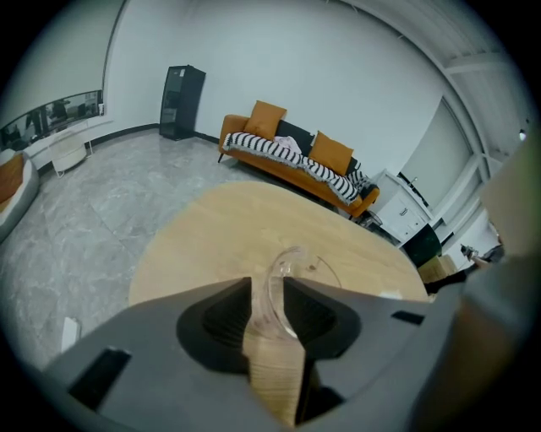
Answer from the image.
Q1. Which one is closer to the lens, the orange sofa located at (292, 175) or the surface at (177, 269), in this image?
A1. the surface at (177, 269)

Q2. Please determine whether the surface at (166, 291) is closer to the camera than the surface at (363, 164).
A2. yes

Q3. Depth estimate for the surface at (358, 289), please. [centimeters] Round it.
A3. approximately 22 centimeters

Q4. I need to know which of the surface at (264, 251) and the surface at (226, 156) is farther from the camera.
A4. the surface at (226, 156)

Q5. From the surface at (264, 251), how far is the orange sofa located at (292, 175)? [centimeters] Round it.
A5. approximately 105 centimeters

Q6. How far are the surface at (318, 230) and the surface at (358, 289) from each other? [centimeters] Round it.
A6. approximately 17 centimeters

